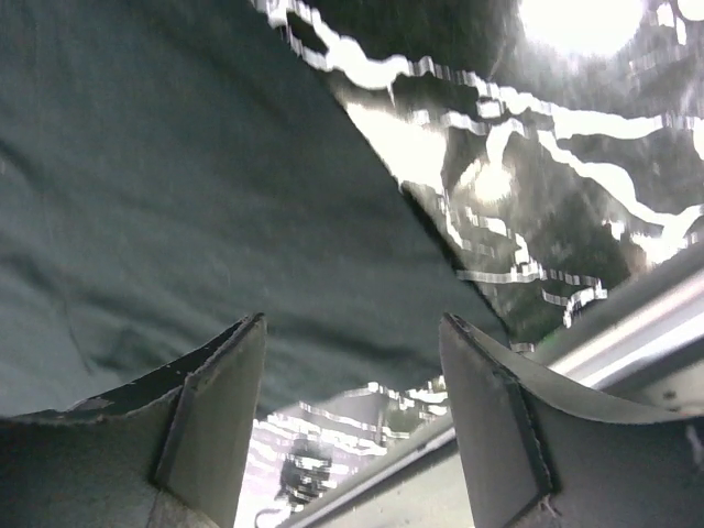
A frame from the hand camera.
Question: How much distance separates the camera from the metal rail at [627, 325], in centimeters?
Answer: I'd say 19.4 centimeters.

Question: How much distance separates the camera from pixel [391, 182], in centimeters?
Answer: I'd say 14.9 centimeters.

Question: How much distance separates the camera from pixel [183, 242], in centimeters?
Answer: I'd say 17.9 centimeters.

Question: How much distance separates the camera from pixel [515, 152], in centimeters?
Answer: I'd say 13.8 centimeters.

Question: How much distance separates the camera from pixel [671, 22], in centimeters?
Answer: I'd say 10.8 centimeters.

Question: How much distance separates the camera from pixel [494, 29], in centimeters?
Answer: I'd say 11.2 centimeters.

